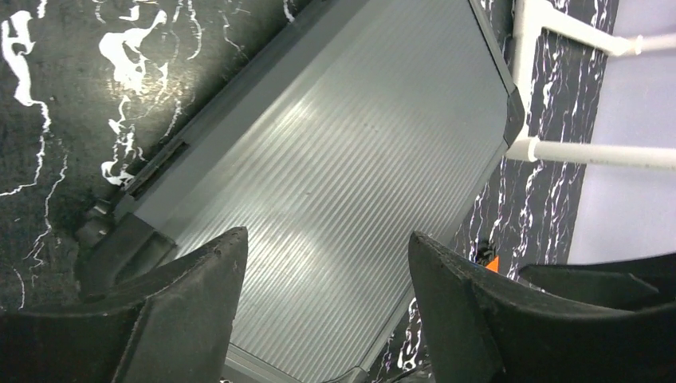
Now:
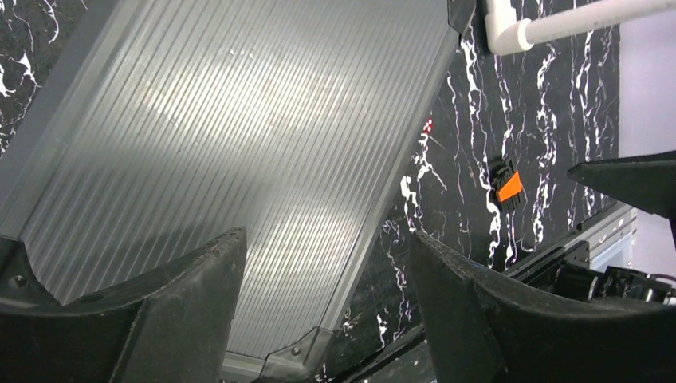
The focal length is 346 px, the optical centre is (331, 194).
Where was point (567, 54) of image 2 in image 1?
[550, 168]
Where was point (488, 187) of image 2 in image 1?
hidden
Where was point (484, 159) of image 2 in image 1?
[475, 240]
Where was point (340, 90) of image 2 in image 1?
[425, 170]
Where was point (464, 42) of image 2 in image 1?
hidden
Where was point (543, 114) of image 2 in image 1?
[524, 212]
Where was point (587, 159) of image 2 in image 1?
[546, 257]
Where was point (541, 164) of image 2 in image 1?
[514, 254]
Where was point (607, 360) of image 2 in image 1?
on the gripper
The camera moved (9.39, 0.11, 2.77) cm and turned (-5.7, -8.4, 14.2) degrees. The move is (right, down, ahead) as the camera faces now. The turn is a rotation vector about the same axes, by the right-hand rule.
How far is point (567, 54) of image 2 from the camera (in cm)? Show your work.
In image 1: (550, 168)
Lens distortion: small
Without the rotation = (550, 168) rotated by (5.7, 8.4, -14.2) degrees = (614, 61)
Parallax in x = 614 - 567 = 47 px
Pixels from centre = 614 - 331 = 283 px
Depth = (focal length × move right - pixels from centre × move ahead) / parallax = (346 × 9.39 - 283 × 2.77) / 47 = (3248.94 - 783.91) / 47 = 2465.03 / 47 = 52.4 cm
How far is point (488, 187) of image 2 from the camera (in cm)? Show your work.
In image 1: hidden, so can't triangulate
Estimated depth ≈ 46.7 cm
